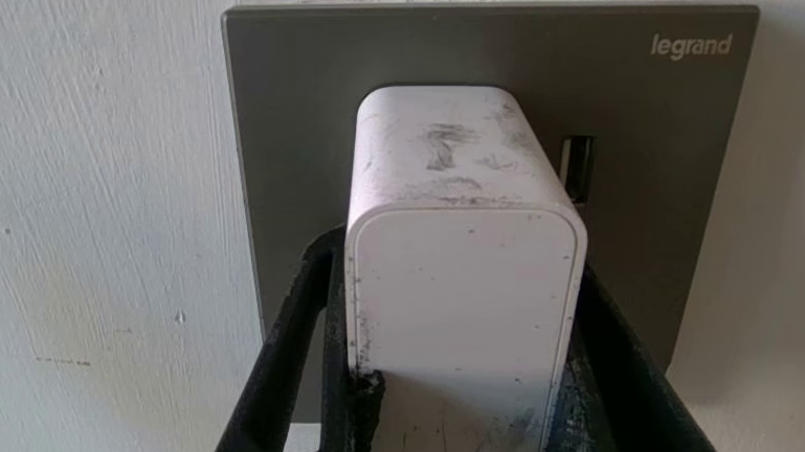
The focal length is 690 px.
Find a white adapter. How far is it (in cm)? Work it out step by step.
Pixel: (467, 231)
Endpoints: (347, 303), (574, 303)
Apparent size = 574 - 347 = 227 px
Real size ~ 3.0 cm
Distance from the camera = focal length * real size / apparent size = 690 * 3.0 / 227 = 9.1 cm
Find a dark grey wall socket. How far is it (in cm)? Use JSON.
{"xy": [620, 74], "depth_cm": 12.1}
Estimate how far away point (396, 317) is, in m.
0.093
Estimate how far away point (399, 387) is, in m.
0.100
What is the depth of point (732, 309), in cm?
16.2
